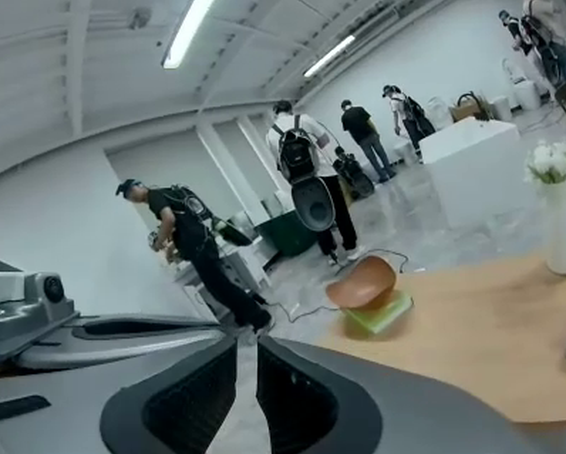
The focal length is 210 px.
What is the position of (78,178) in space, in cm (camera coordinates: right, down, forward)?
(-219.6, -56.5, 167.4)

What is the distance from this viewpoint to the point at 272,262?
321.1 cm

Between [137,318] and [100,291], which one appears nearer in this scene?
[137,318]

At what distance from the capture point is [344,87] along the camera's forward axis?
4239 mm

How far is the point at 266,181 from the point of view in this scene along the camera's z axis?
394.8cm

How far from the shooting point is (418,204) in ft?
7.922

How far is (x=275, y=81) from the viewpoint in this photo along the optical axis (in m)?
3.792

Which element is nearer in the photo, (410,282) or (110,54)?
(410,282)

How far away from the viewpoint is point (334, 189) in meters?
1.958

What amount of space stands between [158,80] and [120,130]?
0.811m

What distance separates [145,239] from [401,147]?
4.694 metres

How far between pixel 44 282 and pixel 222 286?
1547 mm

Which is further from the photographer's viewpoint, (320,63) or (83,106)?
(320,63)

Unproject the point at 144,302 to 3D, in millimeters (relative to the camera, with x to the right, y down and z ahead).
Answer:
(-1420, 797, 1855)

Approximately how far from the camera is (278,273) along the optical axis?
2760mm

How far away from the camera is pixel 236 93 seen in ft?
11.598

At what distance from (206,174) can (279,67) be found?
98.28 inches
